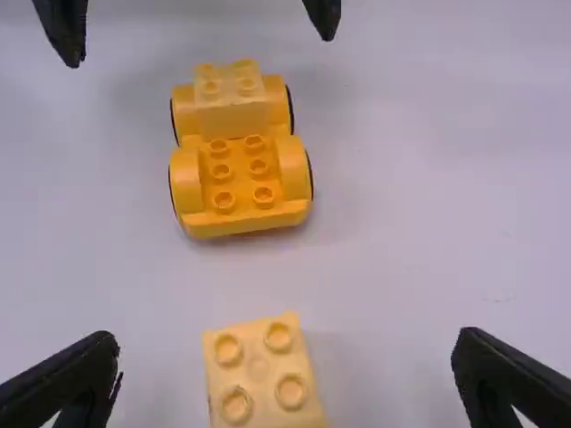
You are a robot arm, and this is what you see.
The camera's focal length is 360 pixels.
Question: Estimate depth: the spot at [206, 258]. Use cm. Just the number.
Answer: 15.5

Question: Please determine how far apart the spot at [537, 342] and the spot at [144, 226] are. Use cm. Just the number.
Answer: 17.1

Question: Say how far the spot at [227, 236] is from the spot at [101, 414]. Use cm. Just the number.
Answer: 8.8

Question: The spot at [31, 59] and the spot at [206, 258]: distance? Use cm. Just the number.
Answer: 21.8

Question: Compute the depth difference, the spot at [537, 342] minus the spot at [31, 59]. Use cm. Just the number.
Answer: -11.8

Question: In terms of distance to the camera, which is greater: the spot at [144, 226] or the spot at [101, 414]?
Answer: spot at [144, 226]

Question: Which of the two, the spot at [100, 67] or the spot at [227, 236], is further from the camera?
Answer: spot at [100, 67]

